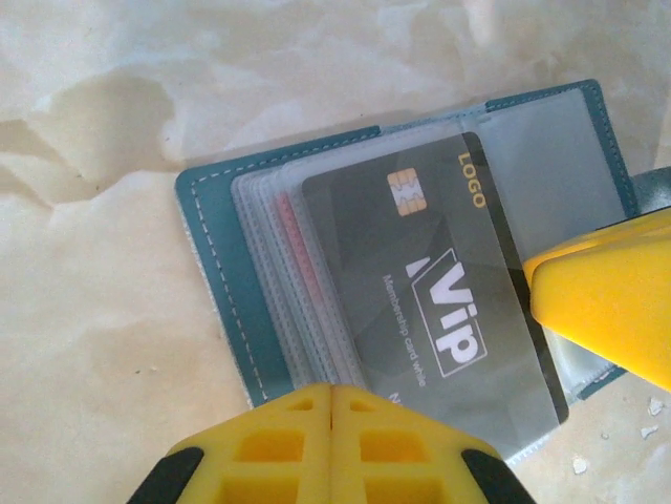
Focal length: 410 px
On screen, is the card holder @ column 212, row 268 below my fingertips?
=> No.
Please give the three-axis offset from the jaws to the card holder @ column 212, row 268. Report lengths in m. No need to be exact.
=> Measured from the fingertips in the gripper frame, the card holder @ column 212, row 268 lies 0.03 metres to the left, 0.03 metres up and 0.02 metres forward.
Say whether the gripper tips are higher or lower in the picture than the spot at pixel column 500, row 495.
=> In the picture, the gripper tips appear higher than the spot at pixel column 500, row 495.
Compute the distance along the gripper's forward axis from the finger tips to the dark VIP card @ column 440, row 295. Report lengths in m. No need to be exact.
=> Depth-wise, along the approach, the dark VIP card @ column 440, row 295 lies in front of the fingers by 0.02 metres.
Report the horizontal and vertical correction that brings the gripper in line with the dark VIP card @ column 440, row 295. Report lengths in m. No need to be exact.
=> The lateral and vertical move bringing the gripper in line with the dark VIP card @ column 440, row 295 is 0.03 metres to the right and 0.02 metres up.
